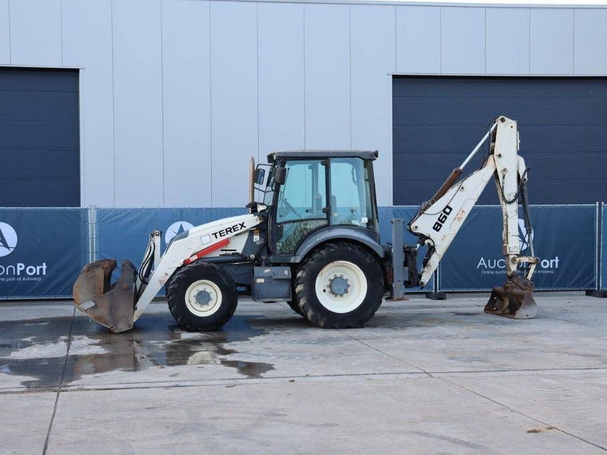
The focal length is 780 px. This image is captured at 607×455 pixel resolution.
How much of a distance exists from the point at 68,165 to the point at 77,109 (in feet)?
4.86

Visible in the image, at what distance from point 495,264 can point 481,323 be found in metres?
4.31

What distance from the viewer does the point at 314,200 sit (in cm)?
1259

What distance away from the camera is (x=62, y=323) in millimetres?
13434

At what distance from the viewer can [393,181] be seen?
21.3m

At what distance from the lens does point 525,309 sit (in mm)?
13557

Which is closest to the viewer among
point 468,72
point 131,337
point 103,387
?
point 103,387

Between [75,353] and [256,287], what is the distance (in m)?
3.15

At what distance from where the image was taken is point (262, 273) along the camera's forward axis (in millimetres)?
12427

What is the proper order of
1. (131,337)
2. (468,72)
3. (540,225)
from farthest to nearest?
(468,72)
(540,225)
(131,337)

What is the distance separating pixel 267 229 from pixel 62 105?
381 inches

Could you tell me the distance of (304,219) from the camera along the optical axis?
1259 centimetres

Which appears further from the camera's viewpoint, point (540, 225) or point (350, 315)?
point (540, 225)

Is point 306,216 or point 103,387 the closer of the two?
point 103,387

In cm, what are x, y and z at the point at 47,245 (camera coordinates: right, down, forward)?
(-542, 38, 1644)

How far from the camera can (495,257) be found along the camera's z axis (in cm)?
1729

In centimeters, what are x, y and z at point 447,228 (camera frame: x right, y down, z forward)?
(248, 2, 1345)

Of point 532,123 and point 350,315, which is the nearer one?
point 350,315

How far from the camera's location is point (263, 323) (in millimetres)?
13325

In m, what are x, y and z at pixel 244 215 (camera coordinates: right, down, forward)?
(-0.98, -0.19, 12.82)

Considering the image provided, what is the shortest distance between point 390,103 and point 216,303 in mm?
10494

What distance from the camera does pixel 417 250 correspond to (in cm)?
1322

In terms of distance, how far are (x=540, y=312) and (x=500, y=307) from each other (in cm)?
92
